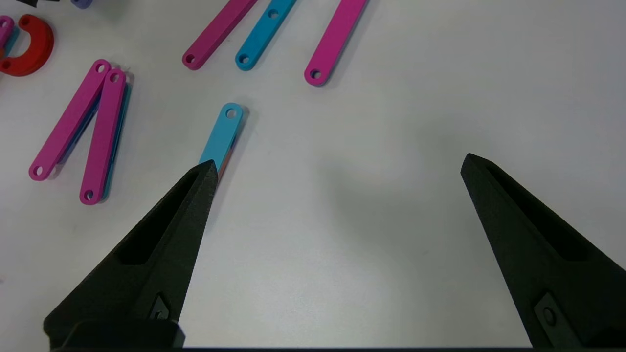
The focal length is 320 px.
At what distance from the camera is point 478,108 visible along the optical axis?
0.258 metres

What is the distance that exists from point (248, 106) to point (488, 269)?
237mm

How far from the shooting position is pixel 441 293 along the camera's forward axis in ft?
0.779

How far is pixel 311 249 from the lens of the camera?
25.7 centimetres

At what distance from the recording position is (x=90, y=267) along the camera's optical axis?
28.2 centimetres

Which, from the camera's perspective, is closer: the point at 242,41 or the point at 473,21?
the point at 473,21

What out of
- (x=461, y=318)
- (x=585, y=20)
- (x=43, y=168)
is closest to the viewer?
(x=461, y=318)

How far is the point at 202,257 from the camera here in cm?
26.8

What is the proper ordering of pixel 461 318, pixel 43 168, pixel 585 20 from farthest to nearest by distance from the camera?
1. pixel 43 168
2. pixel 585 20
3. pixel 461 318

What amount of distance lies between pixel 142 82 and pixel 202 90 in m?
0.065

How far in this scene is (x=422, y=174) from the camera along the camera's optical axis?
0.255 metres

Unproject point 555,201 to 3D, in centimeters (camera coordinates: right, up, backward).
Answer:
(18.2, -1.6, -23.9)

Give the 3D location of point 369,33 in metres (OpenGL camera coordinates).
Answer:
(0.049, 0.130, -0.283)

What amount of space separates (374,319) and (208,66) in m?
0.265

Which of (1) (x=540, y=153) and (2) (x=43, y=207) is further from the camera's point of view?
(2) (x=43, y=207)

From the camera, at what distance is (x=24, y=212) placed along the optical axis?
30.1 cm

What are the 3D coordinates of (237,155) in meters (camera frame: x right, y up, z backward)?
(-0.068, 0.022, -0.280)

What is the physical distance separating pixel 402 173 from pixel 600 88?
168 millimetres

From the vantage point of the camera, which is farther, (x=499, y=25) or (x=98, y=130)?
(x=98, y=130)

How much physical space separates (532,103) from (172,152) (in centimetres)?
30.8

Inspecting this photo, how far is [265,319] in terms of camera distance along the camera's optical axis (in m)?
0.252

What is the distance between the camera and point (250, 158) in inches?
10.94
